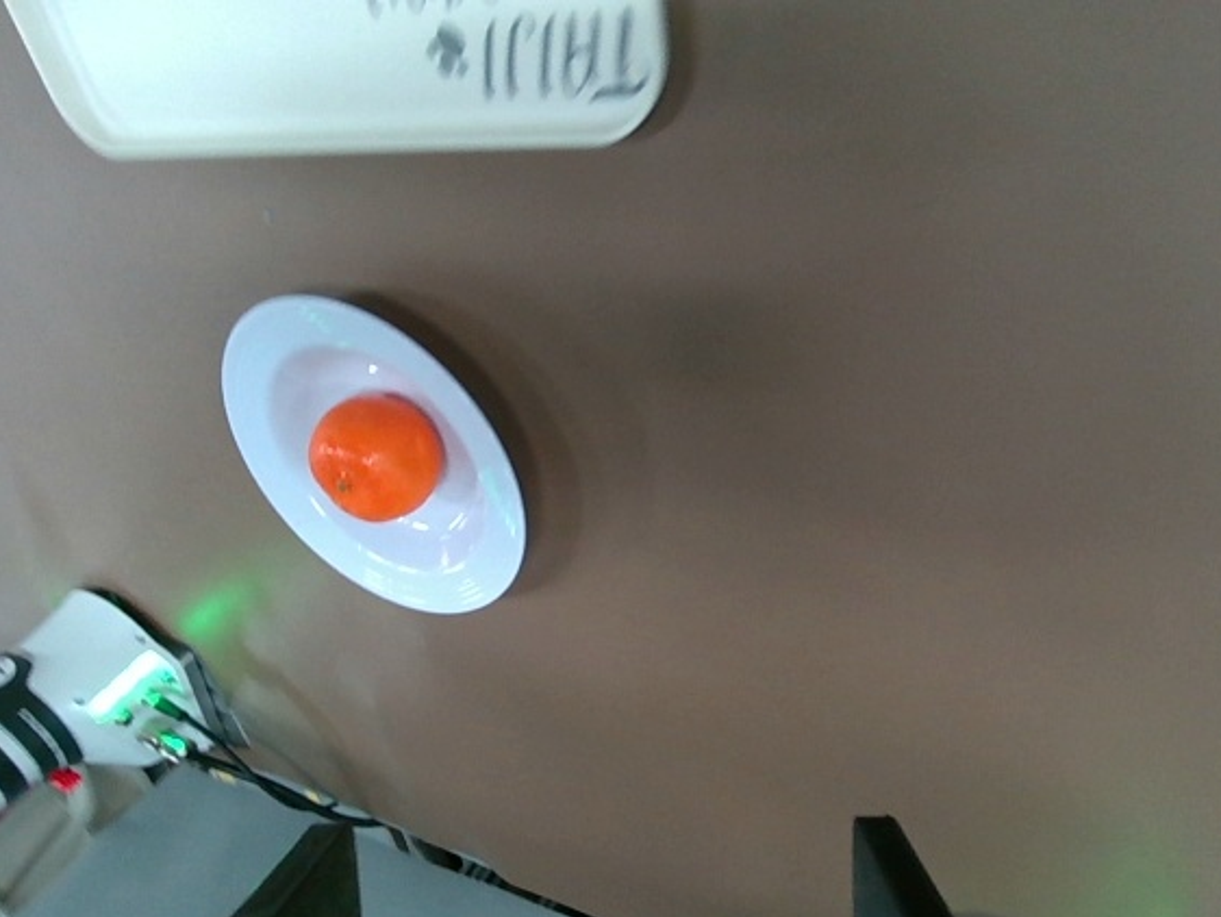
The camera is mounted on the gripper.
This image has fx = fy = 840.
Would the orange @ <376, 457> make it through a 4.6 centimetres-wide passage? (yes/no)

No

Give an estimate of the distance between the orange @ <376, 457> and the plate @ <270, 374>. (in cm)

10

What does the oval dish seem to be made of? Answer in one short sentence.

It seems to be made of glazed ceramic or a similar glossy material.

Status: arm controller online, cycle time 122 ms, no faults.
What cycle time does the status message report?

122 ms

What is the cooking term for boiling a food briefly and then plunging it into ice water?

Blanching

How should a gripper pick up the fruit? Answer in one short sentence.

Close gently around its sides so it isn't squashed and doesn't roll away.

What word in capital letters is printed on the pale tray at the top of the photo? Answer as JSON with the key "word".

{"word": "TAIJI"}

